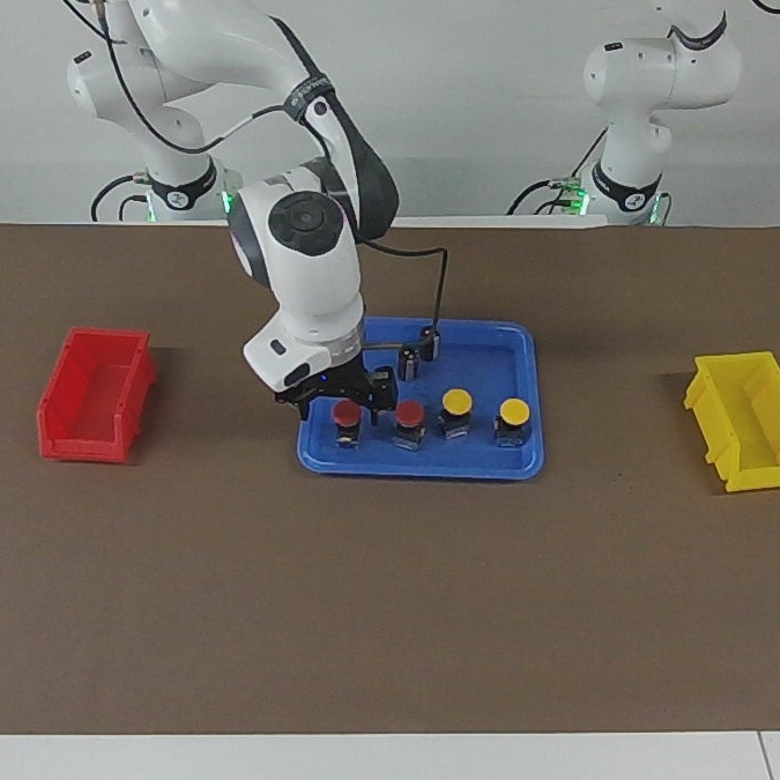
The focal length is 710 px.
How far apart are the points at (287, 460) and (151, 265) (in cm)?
44.3
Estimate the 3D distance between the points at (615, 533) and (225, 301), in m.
0.681
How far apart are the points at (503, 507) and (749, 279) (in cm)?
60.6
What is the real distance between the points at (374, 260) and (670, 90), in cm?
54.4
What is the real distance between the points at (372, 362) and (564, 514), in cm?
35.5
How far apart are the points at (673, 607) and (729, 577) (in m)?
0.086
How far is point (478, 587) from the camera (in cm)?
88.1
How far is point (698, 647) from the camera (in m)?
0.841
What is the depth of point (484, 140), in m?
1.856
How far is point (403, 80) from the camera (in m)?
1.702
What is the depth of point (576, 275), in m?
1.186
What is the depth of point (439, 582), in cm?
88.3
